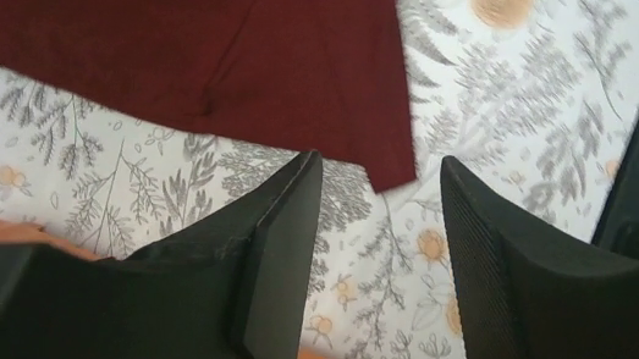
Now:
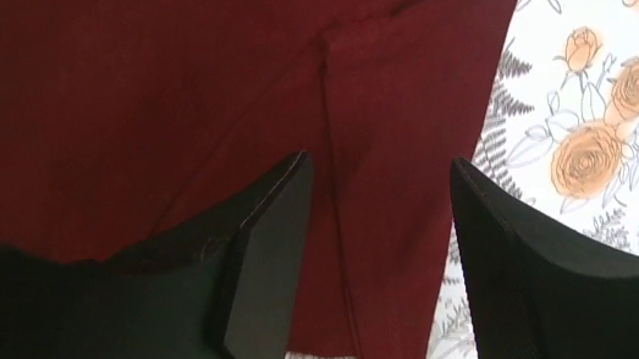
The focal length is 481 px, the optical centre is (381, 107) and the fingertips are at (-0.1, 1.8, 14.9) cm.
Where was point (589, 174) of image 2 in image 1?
[508, 7]
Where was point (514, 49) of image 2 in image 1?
out of view
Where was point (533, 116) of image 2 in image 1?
out of view
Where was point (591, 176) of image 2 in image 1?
[510, 9]
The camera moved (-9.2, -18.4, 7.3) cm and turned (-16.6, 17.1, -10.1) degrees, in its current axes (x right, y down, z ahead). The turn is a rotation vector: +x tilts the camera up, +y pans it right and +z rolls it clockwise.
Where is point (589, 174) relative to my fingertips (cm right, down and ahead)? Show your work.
In image 1: (508, 7)
Lens distortion: small
With the camera's turn undone = (508, 7) rotated by (16.6, -17.1, 10.1) degrees = (396, -131)
Parallax in y = -131 − 174 = -305 px
Pixels from centre = -131 − 107 = -238 px
Depth = (focal length × move down − pixels from centre × move ahead) ÷ parallax = (481 × (-18.4) − (-238) × 7.3) ÷ (-305) = (-8850.4 − (-1737.4)) ÷ (-305) = -7113 ÷ (-305) = 23.3 cm
Right of the camera = (x − centre x) × depth ÷ focal length = (589 − 381) × 23.3 ÷ 481 = 10.1 cm
Down from the camera = (y − centre y) × depth ÷ focal length = (174 − 107) × 23.3 ÷ 481 = 3.2 cm
From the fingertips = (right, down, depth) − fingertips = (10.1, 3.2, 23.3) − (-0.1, 1.8, 14.9) = (10.2, 1.4, 8.4) cm
Would the fingertips close on that exact spot? no
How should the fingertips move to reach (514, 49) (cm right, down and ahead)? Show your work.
In image 1: out of view, so can't triangulate
Estimated depth ≈ 20.0 cm
Right of the camera = (x − centre x) × depth ÷ focal length = (514 − 381) × 20.0 ÷ 481 = 5.5 cm
Down from the camera = (y − centre y) × depth ÷ focal length = (49 − 107) × 20.0 ÷ 481 = -2.4 cm
From the fingertips = (right, down, depth) − fingertips = (5.5, -2.4, 20.0) − (-0.1, 1.8, 14.9) = (5.6, -4.2, 5.1) cm
Would the fingertips close on that exact spot? no
